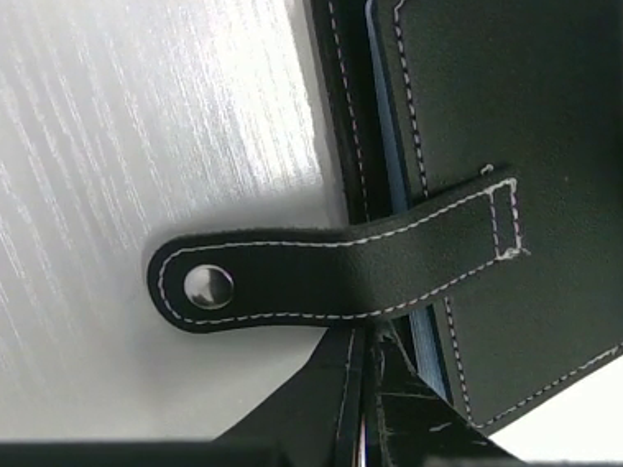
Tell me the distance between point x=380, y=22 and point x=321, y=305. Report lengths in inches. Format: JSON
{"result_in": 2.2}
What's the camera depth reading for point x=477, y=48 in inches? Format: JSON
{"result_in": 5.1}
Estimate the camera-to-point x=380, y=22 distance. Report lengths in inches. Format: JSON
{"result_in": 4.7}
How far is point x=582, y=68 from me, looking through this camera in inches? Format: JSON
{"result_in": 5.6}
